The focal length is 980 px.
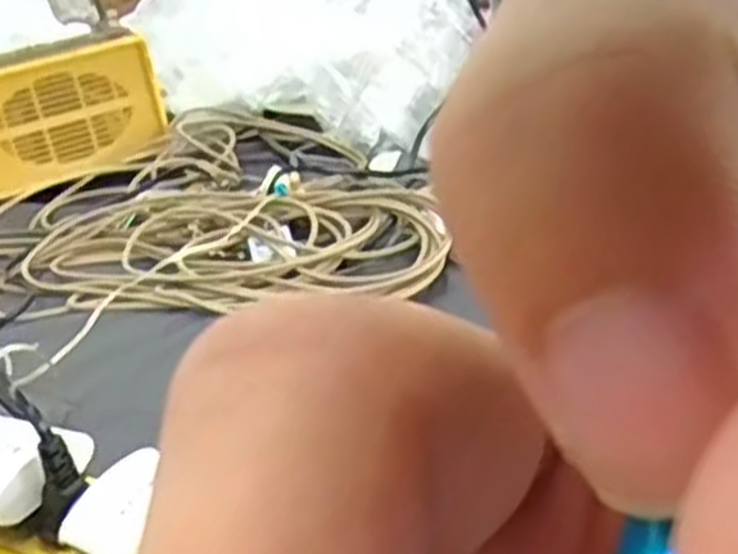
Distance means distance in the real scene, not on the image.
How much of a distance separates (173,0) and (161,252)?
1.185 feet

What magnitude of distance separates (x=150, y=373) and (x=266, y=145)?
1.004 ft

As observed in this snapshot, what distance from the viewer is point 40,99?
86.1 centimetres

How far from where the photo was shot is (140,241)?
2.410ft

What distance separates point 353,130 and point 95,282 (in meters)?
0.274

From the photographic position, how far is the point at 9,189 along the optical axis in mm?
872

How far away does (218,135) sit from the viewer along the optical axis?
2.929 feet

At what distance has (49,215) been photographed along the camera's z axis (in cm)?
84.3

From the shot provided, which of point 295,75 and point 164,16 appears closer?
point 295,75

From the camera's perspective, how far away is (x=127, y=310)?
2.158 ft

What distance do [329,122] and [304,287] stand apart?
27.9 centimetres

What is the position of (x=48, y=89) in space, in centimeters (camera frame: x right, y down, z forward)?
(-28.4, -16.6, 86.2)

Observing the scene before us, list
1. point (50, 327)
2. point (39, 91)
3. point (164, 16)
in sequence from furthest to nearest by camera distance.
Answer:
point (164, 16) > point (39, 91) > point (50, 327)

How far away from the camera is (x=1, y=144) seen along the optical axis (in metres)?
0.856

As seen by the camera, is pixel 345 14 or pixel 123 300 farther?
pixel 345 14

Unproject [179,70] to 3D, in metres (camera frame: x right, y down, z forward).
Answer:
(-0.196, -0.213, 1.004)

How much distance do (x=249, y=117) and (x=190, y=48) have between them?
0.140 meters

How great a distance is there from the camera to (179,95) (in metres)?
1.014

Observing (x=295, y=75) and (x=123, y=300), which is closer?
(x=123, y=300)

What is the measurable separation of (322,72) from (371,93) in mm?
84

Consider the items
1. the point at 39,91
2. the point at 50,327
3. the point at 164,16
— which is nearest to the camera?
the point at 50,327

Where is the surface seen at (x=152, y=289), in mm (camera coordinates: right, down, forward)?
(-150, 9, 672)

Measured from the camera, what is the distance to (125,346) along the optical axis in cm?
66.4
